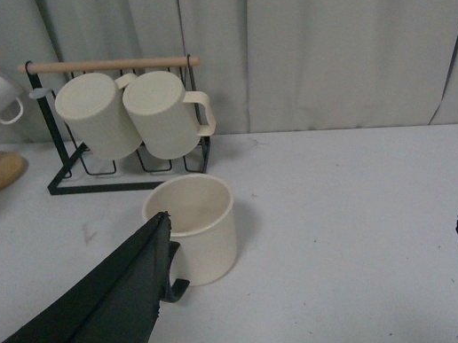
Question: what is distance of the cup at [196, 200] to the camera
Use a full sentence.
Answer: The z-distance from the camera to the cup at [196, 200] is 42.8 centimetres.

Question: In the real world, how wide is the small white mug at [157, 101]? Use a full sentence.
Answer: The breadth of the small white mug at [157, 101] is about 9.6 centimetres.

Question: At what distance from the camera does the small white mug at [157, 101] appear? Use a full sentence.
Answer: The distance between the lens and the small white mug at [157, 101] is 42.7 centimetres.

